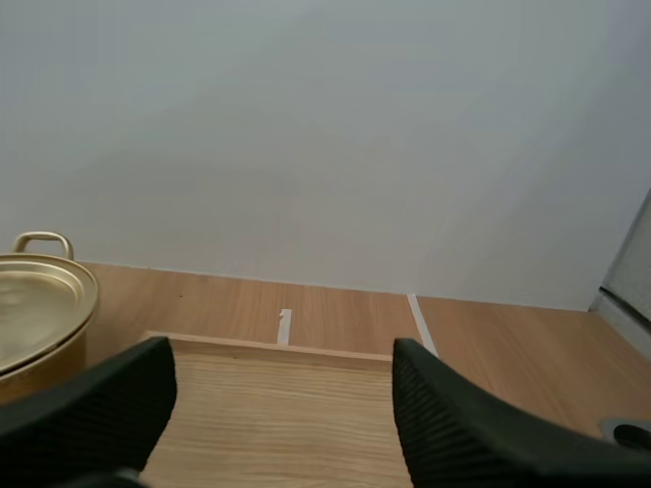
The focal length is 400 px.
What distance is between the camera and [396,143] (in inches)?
17.53

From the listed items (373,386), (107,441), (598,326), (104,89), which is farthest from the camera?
(598,326)

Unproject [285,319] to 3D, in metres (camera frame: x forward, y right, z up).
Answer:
(0.455, -0.049, -0.083)

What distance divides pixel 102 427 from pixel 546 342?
50.9cm

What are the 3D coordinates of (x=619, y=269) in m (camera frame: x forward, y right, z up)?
(0.519, 0.388, -0.029)

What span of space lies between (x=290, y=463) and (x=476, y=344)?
0.27 m

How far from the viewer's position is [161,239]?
0.50 metres

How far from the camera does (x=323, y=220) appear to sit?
48.6 cm

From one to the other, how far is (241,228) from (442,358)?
0.28m

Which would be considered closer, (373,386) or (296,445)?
(296,445)

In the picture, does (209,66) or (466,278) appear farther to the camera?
(466,278)

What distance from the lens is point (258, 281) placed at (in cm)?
52.2

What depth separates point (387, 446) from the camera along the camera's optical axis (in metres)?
0.31

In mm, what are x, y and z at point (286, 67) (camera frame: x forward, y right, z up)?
(406, -43, 187)

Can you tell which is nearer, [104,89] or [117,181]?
[104,89]

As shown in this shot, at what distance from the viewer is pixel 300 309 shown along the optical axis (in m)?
0.48

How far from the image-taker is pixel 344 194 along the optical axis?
1.546 feet

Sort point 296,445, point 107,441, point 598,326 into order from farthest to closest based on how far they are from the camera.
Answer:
point 598,326 → point 296,445 → point 107,441

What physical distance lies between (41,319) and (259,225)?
0.25 m

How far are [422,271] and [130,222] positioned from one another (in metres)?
0.38

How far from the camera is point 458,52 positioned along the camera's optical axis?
0.40 metres

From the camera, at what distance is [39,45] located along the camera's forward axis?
0.39 m

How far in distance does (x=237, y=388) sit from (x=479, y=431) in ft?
1.03
